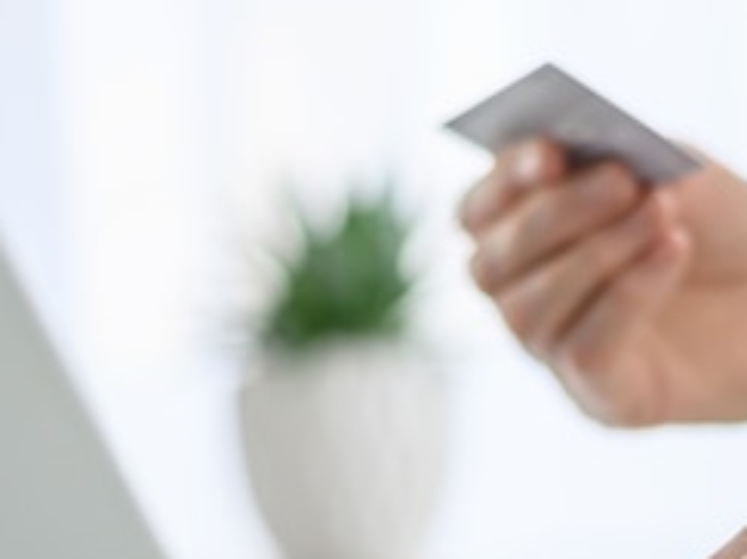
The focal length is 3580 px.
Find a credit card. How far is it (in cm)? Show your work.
Position in the image: (573, 124)
Edge pixels: (462, 112), (699, 161)
Apparent size = √((699 − 462)² + (161 − 112)²) = 242 px
True size ≈ 7.2 cm
Distance = focal length × true size ÷ apparent size = 3580 × 7.2 ÷ 242 = 106.5 cm
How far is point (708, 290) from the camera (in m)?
1.317
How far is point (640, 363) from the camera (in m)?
1.314
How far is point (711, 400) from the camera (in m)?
1.320
